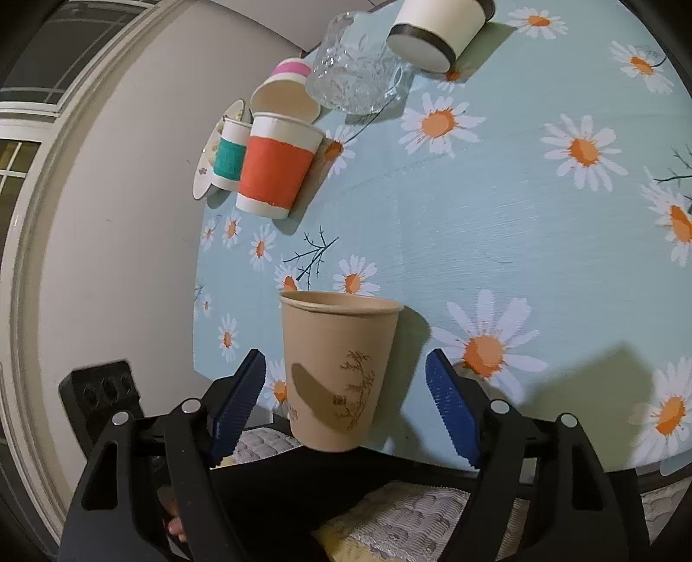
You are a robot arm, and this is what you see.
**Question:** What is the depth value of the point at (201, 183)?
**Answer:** 44.5 cm.

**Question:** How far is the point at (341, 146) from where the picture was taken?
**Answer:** 21.8 cm.

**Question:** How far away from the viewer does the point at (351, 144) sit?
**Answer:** 20.9 cm.

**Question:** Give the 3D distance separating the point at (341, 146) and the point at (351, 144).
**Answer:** 1.3 cm.

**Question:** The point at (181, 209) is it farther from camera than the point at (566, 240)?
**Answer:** Yes.

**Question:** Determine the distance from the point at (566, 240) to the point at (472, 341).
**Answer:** 7.5 cm.

